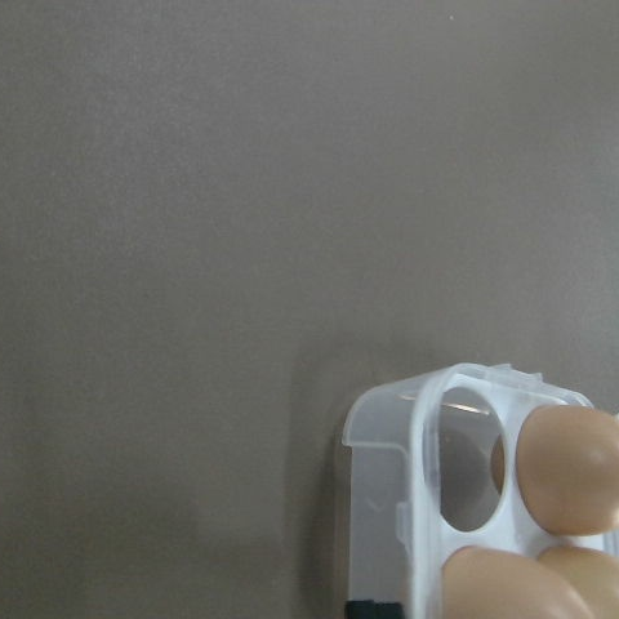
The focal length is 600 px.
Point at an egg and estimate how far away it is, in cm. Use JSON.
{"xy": [489, 583], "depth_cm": 15.6}
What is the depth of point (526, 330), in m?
0.276
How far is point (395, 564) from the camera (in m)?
0.165
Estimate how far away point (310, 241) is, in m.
0.208
